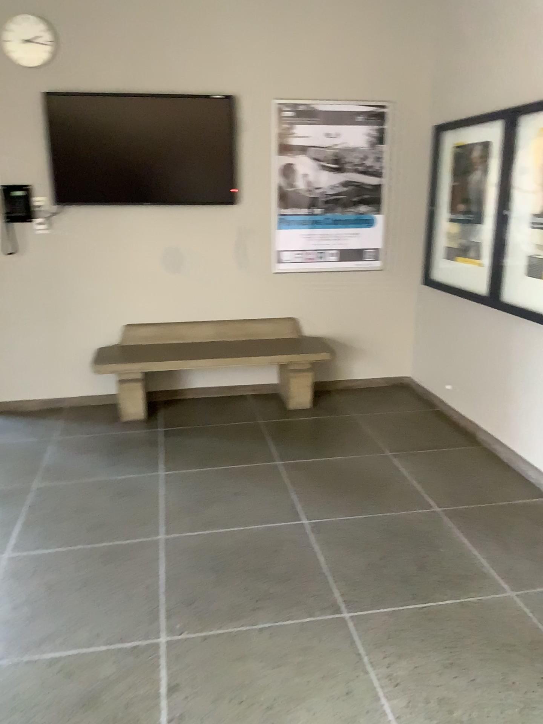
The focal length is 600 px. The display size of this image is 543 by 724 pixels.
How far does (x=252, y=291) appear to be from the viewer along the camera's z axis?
183 inches

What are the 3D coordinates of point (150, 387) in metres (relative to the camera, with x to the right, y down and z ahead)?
(-0.92, 0.25, 4.58)

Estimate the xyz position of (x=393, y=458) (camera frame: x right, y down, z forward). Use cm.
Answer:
(74, 63, 362)

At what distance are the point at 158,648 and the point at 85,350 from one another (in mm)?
2798

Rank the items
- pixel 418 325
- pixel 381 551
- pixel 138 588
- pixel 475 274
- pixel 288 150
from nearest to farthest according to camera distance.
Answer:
pixel 138 588, pixel 381 551, pixel 475 274, pixel 288 150, pixel 418 325

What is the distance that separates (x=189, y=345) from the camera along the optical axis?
4.27 meters

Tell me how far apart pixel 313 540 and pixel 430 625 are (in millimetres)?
684

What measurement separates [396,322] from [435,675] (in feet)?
10.7

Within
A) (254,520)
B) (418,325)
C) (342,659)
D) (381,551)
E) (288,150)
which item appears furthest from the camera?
(418,325)

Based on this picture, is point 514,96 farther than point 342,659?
Yes

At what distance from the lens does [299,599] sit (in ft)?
7.81

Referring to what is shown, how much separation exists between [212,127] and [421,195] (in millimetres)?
1671

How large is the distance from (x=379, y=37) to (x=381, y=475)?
10.2ft

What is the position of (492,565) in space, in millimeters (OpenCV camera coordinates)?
(943, 900, 2562)

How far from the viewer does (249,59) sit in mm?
4227

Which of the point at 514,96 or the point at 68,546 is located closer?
the point at 68,546

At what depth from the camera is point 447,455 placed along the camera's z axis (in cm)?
366

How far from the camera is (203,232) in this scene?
448 centimetres

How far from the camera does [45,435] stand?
4.00 metres

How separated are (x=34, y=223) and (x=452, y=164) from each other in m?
2.92

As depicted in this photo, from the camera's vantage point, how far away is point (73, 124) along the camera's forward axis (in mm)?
4059

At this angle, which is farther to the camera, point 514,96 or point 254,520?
point 514,96

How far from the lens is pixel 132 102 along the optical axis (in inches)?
161
